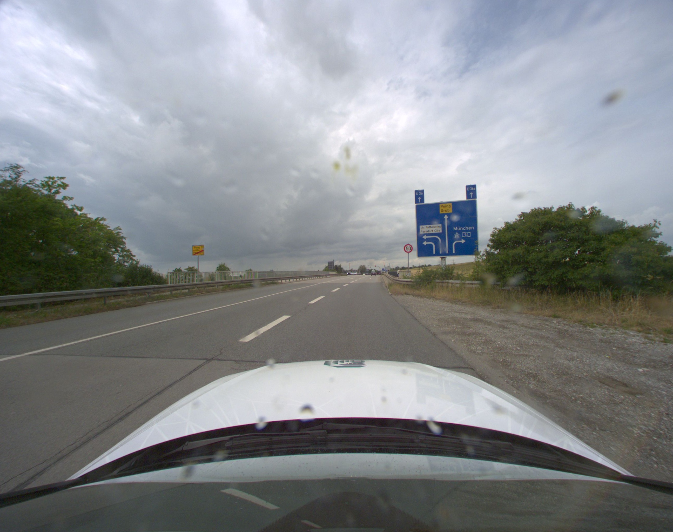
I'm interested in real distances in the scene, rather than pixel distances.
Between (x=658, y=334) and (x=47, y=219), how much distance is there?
19.5 m

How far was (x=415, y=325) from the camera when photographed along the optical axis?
647cm

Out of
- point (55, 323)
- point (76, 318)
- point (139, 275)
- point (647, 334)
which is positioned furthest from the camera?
point (139, 275)

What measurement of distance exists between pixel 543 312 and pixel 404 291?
7391 millimetres

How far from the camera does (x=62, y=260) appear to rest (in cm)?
1190

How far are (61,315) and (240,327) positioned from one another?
277 inches

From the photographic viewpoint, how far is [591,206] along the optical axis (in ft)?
26.2

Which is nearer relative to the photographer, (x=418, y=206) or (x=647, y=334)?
(x=647, y=334)

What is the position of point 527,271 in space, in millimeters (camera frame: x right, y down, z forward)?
(6102, 230, 8259)

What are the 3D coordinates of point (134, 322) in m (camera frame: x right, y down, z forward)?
(-6.04, 1.68, 7.38)

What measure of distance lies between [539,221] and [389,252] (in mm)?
9638

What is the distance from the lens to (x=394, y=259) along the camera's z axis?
661 inches

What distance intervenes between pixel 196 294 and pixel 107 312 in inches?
213

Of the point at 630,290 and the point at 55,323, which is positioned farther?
the point at 55,323

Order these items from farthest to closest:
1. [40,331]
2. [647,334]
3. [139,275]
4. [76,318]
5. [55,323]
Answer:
[139,275]
[76,318]
[55,323]
[40,331]
[647,334]

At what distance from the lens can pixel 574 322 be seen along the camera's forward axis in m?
5.83

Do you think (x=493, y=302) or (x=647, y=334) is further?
(x=493, y=302)

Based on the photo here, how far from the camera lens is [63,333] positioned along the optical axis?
6.11 meters

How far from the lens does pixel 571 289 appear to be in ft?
24.4

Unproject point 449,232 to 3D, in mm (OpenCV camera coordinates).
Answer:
(6850, -2028, 15947)

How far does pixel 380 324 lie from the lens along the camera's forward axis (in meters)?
6.52

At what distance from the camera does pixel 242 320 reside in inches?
292

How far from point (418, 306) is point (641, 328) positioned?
224 inches
